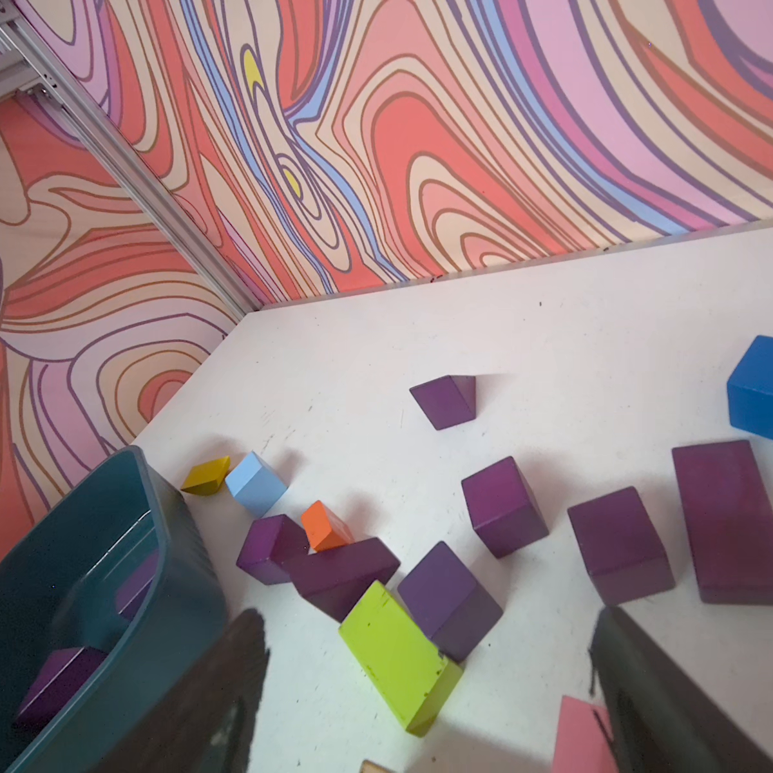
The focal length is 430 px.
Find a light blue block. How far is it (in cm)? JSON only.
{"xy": [253, 484], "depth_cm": 33.4}
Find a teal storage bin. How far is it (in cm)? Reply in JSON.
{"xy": [43, 605], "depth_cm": 38.1}
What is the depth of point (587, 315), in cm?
30.9
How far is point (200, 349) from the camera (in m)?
0.71
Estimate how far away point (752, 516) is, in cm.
16.5
